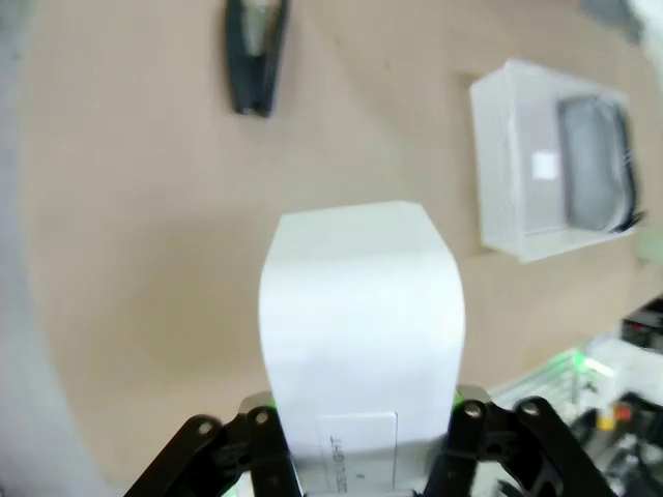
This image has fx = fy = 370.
In terms of distance to the camera, which is greater: the surface at (x=474, y=166) or the surface at (x=102, y=138)?
[A] the surface at (x=474, y=166) [B] the surface at (x=102, y=138)
Answer:
[A]
Is it the surface at (x=69, y=436) or the surface at (x=181, y=466) that's farther from the camera?
[A] the surface at (x=69, y=436) [B] the surface at (x=181, y=466)
Answer:
[A]
Please report the distance between the lens and the surface at (x=288, y=180).
[A] 23.4 cm [B] 34.6 cm
Answer:
[B]
